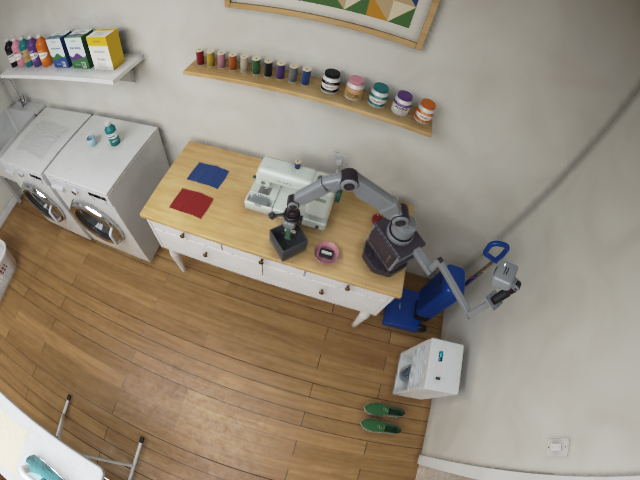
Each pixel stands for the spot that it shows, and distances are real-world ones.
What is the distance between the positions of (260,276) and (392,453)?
144.7 cm

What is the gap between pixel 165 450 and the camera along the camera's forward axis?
154.3 cm

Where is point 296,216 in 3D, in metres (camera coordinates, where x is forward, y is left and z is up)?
(1.267, 0.093, 0.093)

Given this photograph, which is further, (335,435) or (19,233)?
(19,233)

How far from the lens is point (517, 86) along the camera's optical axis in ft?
3.308

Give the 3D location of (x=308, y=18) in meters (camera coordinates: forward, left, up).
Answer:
(1.011, 0.044, 0.839)

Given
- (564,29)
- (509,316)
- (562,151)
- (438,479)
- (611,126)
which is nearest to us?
(564,29)

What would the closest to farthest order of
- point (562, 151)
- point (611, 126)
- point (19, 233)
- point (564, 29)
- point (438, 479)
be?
1. point (564, 29)
2. point (611, 126)
3. point (562, 151)
4. point (438, 479)
5. point (19, 233)

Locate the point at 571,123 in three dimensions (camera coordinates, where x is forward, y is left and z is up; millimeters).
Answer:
(1027, -1097, 508)

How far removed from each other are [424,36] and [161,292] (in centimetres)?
217.2

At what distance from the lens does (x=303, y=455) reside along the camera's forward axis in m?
1.680

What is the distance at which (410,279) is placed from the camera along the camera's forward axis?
94.91 inches

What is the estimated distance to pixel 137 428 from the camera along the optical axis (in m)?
1.573

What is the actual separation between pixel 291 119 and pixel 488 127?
3.061 ft

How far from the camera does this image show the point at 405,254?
1.334 m

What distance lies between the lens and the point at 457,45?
0.966 meters

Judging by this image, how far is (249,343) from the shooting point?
78.62 inches

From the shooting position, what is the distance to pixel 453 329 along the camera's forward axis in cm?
205.2

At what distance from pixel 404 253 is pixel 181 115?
1423mm

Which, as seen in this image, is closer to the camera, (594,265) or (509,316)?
(594,265)

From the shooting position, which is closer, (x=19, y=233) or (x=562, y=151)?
(x=562, y=151)

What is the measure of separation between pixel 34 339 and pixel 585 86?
3607 millimetres

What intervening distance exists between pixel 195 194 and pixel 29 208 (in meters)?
2.211
